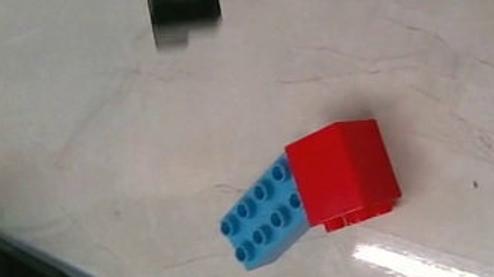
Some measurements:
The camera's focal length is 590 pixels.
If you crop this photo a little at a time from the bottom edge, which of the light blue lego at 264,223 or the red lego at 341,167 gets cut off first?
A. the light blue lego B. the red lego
A. the light blue lego
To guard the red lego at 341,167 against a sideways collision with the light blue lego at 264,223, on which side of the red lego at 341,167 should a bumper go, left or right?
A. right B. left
B. left
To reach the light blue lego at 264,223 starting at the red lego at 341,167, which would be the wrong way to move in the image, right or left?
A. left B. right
B. right
